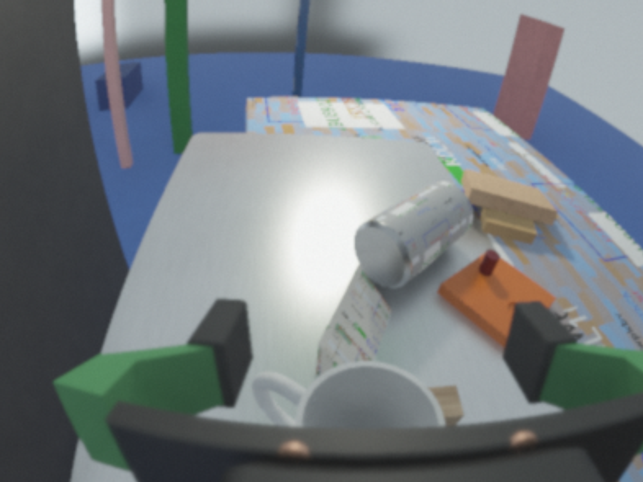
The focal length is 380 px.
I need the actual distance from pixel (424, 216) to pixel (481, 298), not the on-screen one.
94mm.
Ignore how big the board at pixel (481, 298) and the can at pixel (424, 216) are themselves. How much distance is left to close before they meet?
21mm.
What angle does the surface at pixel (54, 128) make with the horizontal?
90°.
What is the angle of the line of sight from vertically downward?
50°.
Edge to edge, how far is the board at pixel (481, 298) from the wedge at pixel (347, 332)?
52mm.
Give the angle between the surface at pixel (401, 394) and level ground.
90°.
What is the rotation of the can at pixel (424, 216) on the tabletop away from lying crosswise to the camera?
43°.
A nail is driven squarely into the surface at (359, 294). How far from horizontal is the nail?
42°.
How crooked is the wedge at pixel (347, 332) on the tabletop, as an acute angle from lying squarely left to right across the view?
68°.
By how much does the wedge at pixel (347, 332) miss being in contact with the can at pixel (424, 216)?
16mm.
